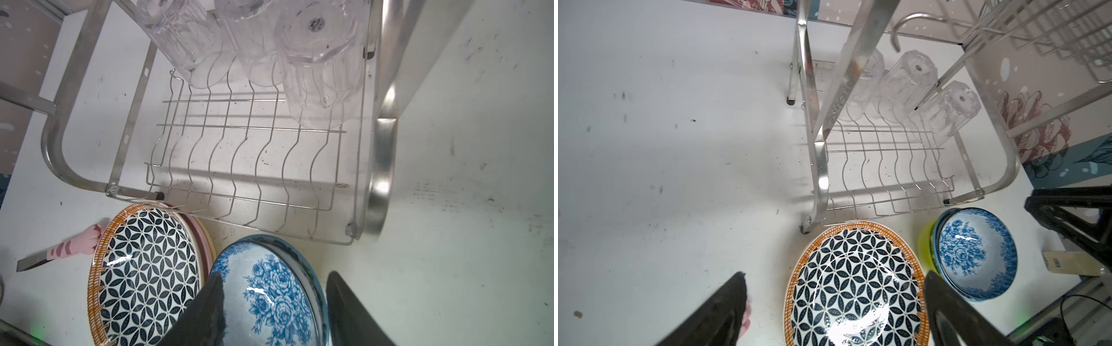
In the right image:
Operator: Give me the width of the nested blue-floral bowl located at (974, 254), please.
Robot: Around 5.1 inches.
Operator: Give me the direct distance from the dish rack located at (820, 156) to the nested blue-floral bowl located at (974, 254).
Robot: Around 12.5 inches.
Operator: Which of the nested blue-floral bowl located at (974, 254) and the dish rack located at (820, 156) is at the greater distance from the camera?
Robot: The nested blue-floral bowl.
